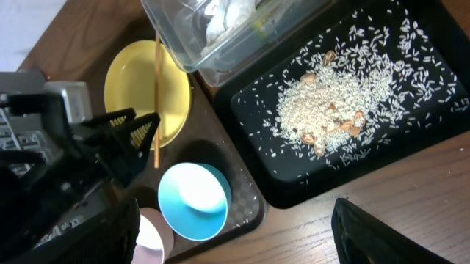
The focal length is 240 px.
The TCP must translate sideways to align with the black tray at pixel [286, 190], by 77 millimeters right.
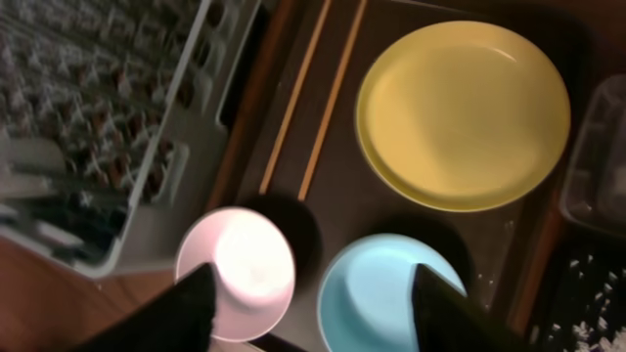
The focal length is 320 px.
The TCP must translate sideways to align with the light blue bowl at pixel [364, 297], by 51 millimeters right.
